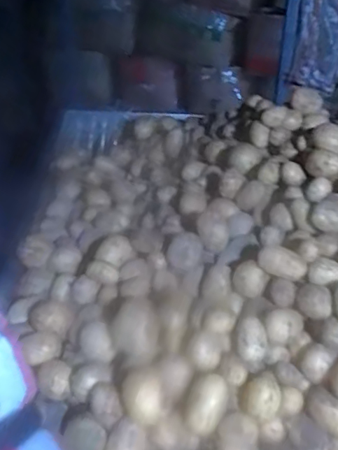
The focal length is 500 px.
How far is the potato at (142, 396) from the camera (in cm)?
51.9
